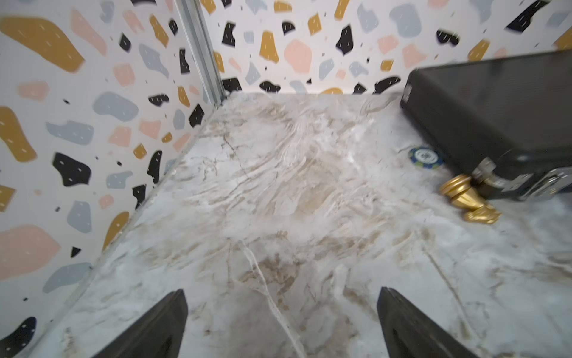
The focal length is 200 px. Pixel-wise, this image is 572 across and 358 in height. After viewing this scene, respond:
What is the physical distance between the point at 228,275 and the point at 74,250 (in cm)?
22.0

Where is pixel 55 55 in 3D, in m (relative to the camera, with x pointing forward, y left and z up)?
(0.220, 0.249, 0.135)

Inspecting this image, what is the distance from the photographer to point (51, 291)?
0.743ft

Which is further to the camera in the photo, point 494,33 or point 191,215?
point 494,33

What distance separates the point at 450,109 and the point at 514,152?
0.081m

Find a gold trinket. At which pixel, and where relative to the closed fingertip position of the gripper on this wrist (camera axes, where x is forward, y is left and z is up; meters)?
(464, 200), offset (0.112, -0.188, 0.037)

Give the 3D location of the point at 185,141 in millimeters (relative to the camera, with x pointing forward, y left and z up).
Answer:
(395, 191, 82)

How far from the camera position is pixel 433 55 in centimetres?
36.3

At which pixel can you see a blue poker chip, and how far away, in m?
(424, 157), 0.268 m

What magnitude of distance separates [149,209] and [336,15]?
41.8cm

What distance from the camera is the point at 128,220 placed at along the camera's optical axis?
0.983 feet

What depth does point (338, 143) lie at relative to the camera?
309 mm

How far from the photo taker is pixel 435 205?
0.732 feet

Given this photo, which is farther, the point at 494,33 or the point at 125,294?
the point at 494,33

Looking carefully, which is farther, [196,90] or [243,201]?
[196,90]

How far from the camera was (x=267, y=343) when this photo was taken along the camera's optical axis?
160 mm

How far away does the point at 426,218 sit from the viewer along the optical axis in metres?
0.215

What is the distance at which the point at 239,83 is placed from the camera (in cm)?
46.2

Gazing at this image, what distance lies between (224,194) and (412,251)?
22.1cm
